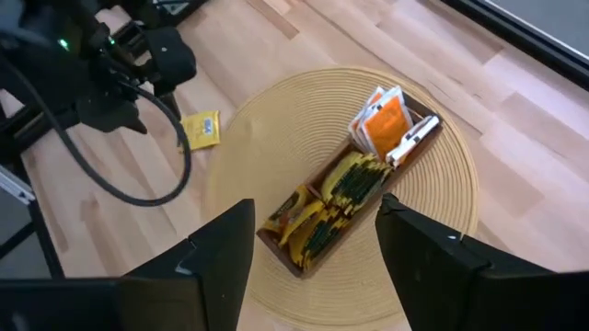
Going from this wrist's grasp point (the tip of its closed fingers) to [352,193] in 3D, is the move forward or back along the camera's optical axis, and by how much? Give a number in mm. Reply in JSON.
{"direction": "forward", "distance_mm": 210}

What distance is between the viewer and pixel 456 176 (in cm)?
37.2

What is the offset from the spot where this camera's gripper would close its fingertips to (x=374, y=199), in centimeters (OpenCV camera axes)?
(8.1, 2.1, 22.6)

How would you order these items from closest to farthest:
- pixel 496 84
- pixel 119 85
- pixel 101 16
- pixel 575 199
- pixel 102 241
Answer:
pixel 119 85 < pixel 575 199 < pixel 496 84 < pixel 102 241 < pixel 101 16

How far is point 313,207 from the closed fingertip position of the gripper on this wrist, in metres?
0.222

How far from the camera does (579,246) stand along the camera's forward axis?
12.72 inches

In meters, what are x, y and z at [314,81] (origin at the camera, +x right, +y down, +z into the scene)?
(0.034, -0.127, 0.464)

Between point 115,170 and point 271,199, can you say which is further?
point 115,170

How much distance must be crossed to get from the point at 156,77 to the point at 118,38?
0.314 m

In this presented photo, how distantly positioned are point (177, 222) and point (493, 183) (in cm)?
43.0

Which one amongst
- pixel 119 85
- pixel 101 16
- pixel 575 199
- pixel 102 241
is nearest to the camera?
pixel 119 85

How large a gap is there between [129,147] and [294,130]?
292mm

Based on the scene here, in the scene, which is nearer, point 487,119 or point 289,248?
point 289,248

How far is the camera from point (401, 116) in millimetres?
358

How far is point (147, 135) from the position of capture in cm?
51.1

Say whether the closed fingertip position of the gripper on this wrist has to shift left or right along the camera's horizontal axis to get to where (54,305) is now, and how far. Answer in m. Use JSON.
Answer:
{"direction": "left", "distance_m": 0.039}

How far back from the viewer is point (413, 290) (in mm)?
81

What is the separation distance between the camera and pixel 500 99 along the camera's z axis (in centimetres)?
39.2

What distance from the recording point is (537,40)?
15.31 inches

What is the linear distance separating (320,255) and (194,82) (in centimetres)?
37.4

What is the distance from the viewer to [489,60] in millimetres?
412

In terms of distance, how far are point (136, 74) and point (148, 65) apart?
18 mm

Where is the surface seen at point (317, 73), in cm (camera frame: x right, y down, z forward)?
(4.0, -14.1, 46.7)

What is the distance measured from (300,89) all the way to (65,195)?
1.440ft

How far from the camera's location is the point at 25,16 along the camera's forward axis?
0.752 feet

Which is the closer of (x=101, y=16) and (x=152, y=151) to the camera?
(x=152, y=151)

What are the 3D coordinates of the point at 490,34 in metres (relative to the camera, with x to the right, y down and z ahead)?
(0.283, -0.184, 0.423)
